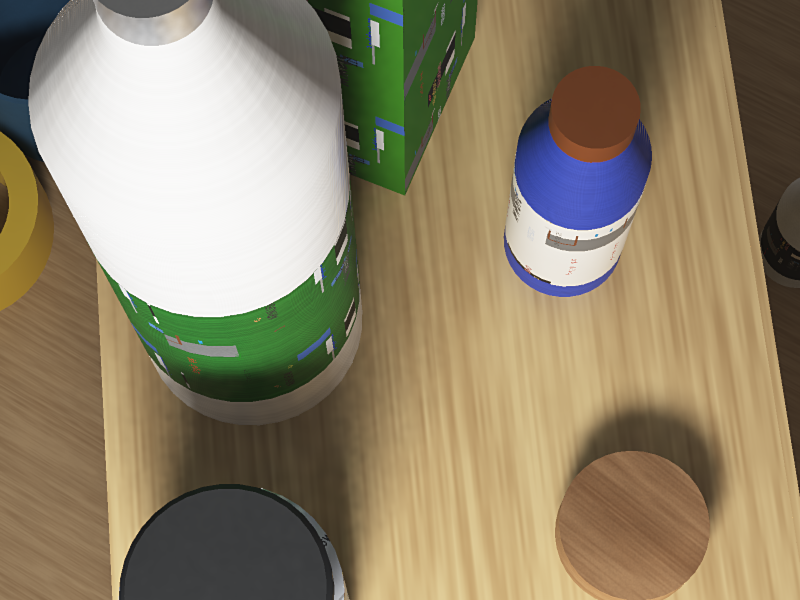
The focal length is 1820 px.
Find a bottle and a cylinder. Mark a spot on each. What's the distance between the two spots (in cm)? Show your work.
Bottle: at (577, 183), depth: about 63.0 cm
Cylinder: at (632, 527), depth: about 68.9 cm
Gap in the image plane: about 12.9 cm
Depth gap = 68.9 - 63.0 = 5.9 cm
Straight-line distance = sqrt(gap in the image plane^2 + depth gap^2) = sqrt(12.9^2 + 5.9^2) = 14.2 cm
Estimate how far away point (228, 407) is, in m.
0.695
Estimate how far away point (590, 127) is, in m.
0.607
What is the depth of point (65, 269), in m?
1.070
